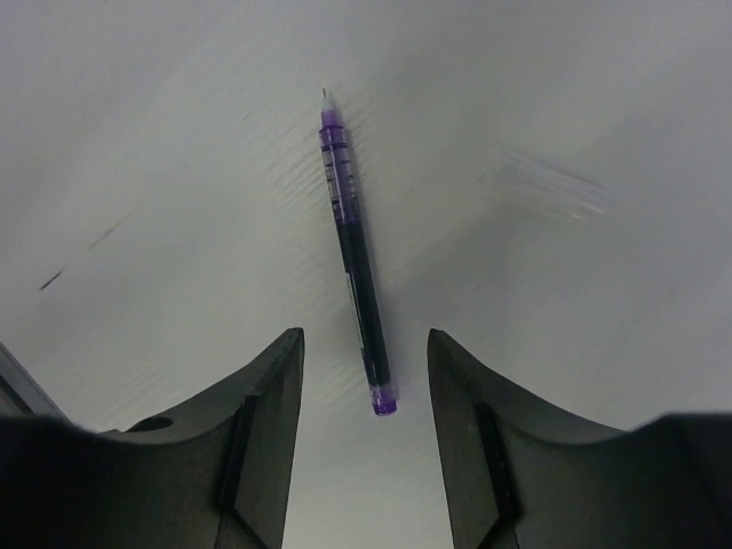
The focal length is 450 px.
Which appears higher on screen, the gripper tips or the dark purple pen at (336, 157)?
The dark purple pen at (336, 157).

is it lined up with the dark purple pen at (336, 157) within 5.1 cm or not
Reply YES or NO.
YES.

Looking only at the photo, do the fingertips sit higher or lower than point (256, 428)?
Higher.

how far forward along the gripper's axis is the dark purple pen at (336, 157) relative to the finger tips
0.054 m.

